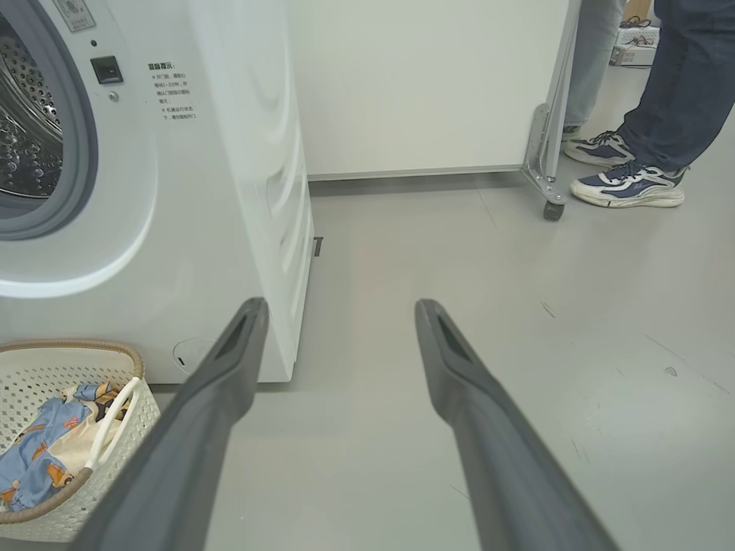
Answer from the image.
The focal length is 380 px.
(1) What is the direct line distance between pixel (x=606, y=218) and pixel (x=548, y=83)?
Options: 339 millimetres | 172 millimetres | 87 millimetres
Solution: 339 millimetres
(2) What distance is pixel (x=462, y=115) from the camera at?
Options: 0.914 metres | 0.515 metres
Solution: 0.914 metres
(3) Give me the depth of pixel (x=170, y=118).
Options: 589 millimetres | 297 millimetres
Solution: 297 millimetres
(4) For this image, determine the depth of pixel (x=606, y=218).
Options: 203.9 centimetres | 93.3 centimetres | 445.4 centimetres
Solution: 93.3 centimetres
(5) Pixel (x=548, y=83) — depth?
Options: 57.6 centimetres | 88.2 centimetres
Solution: 88.2 centimetres
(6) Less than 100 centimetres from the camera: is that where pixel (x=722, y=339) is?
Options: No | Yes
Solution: Yes
